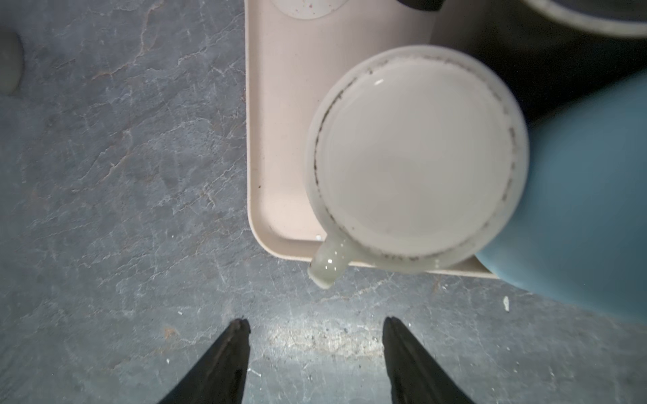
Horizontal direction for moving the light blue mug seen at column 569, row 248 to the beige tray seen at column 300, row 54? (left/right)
Left
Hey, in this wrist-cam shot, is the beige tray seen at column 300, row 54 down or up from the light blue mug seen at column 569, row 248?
Up
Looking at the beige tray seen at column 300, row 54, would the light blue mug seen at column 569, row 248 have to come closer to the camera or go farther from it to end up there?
Farther
